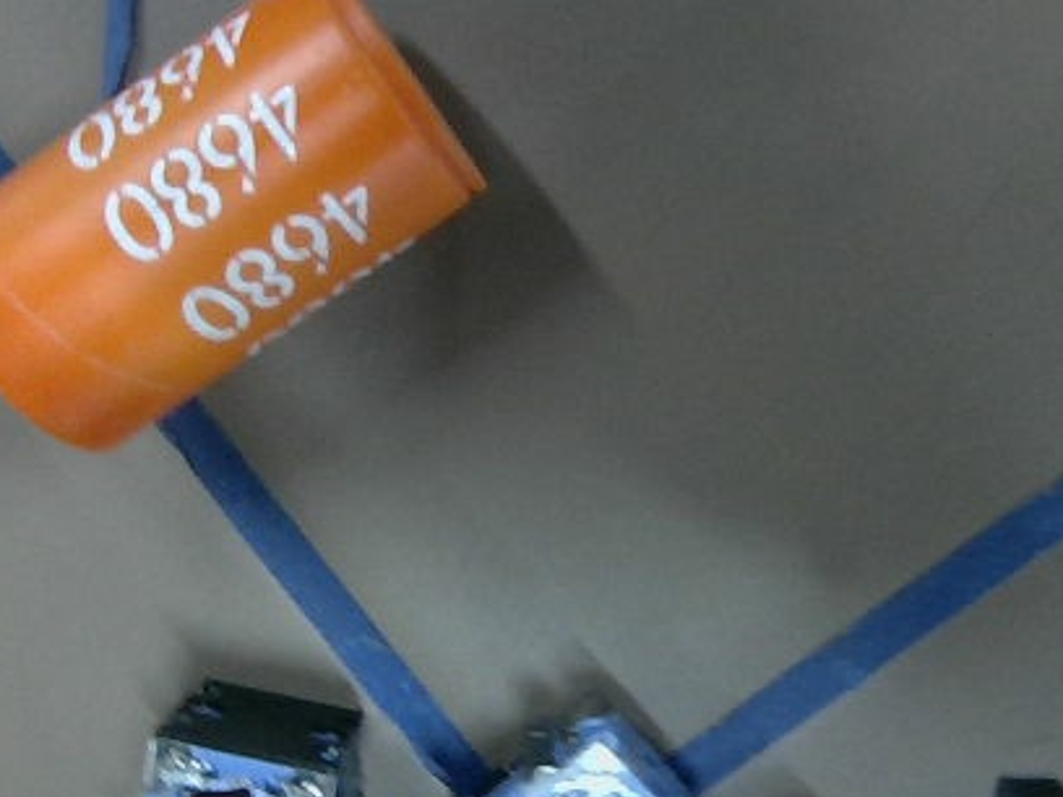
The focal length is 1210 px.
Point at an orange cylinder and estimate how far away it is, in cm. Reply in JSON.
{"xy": [214, 204], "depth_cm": 18.2}
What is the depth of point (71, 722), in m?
0.239
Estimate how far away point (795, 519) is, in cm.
22.7
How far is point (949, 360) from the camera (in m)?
0.222
